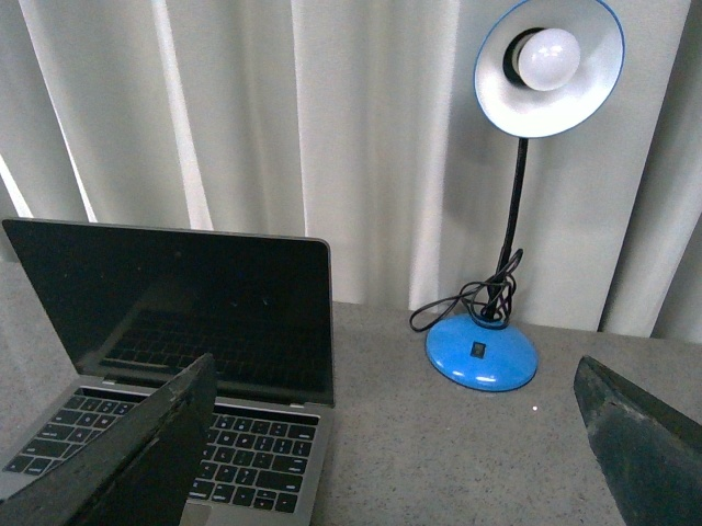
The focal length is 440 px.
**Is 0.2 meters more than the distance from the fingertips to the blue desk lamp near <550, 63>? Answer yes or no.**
No

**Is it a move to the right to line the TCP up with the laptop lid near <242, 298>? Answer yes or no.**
No

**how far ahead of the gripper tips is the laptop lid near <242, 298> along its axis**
Approximately 10.1 inches

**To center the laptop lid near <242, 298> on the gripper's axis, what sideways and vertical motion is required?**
4.3 inches to the left; 6.1 inches down

